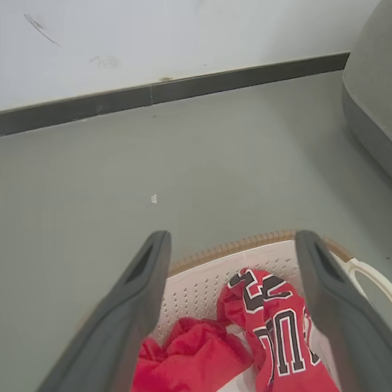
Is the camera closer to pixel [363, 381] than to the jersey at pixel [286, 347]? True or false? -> True
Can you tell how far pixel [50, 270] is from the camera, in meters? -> Approx. 0.464 meters
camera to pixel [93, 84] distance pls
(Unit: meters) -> Approx. 0.607 meters
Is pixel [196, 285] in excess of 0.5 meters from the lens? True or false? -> False
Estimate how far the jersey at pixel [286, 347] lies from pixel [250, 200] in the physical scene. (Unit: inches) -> Approx. 11.1 inches
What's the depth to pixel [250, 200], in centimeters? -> Approx. 53.5 centimeters
